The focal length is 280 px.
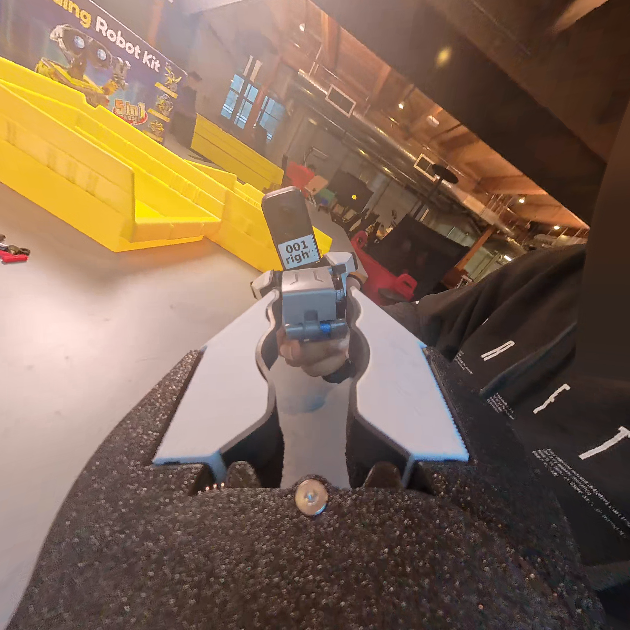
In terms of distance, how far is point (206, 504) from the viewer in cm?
5.0

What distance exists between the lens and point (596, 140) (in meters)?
3.122

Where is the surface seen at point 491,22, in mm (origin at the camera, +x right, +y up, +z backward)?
(1774, 2932, -2829)

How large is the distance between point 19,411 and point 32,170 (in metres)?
0.297

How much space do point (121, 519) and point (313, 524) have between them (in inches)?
1.43

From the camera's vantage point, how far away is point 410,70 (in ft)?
10.959

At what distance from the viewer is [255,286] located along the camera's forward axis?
19.5 centimetres

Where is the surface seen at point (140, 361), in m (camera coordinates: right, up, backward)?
(-0.144, -0.038, -0.231)

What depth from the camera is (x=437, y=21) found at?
3008 mm

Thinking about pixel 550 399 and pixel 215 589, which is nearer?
pixel 215 589

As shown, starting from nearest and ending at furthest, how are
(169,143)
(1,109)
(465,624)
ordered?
(465,624), (1,109), (169,143)

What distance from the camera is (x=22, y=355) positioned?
0.607 feet

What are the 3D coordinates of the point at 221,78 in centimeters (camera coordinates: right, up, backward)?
(-116.7, 293.3, -354.4)

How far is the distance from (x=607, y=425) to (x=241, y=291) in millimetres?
412

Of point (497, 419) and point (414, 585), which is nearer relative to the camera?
point (414, 585)

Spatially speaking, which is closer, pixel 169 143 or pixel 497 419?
pixel 497 419

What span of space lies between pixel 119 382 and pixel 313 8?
584.1 centimetres

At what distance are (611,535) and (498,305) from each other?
25.9 cm

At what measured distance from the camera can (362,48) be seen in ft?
13.730

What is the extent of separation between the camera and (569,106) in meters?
3.029

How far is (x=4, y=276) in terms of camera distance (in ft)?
0.751

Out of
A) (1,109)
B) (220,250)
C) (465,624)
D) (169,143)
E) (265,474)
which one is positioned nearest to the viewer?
(465,624)

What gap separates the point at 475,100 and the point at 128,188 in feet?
14.594
